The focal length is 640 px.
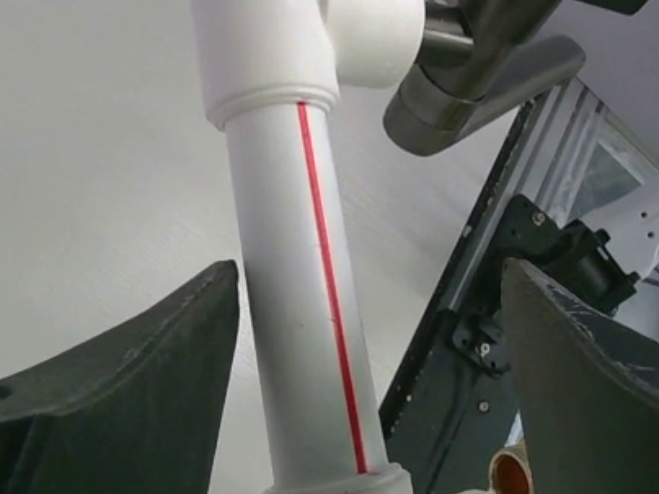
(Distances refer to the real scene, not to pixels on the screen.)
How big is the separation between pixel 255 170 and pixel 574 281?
464 mm

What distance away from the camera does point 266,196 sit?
0.154 m

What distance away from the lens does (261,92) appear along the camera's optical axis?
0.156m

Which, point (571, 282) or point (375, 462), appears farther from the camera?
point (571, 282)

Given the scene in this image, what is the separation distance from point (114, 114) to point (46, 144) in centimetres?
5.9

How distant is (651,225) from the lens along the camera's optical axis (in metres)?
0.534

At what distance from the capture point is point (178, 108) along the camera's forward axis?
562 mm

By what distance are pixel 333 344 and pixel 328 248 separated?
0.023 meters

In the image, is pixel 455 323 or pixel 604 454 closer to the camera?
pixel 604 454

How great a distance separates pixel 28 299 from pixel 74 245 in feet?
0.164

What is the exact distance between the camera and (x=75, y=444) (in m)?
0.074

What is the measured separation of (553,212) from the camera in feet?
2.397

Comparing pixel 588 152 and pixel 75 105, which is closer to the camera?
pixel 75 105

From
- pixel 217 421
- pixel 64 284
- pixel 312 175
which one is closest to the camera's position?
pixel 217 421

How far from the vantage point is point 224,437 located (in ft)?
1.720

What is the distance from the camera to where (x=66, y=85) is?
528 millimetres

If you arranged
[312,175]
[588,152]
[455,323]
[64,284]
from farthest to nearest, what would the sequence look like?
1. [588,152]
2. [455,323]
3. [64,284]
4. [312,175]

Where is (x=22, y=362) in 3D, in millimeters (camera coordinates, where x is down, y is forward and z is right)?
(81, 477, -218)

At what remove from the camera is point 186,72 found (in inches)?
22.49

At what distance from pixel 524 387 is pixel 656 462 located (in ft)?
0.201

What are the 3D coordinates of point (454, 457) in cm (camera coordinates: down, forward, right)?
(19.6, 60.2, 11.7)

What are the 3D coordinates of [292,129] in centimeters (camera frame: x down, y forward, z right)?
(-2.9, 15.7, -0.9)

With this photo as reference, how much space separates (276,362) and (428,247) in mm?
504
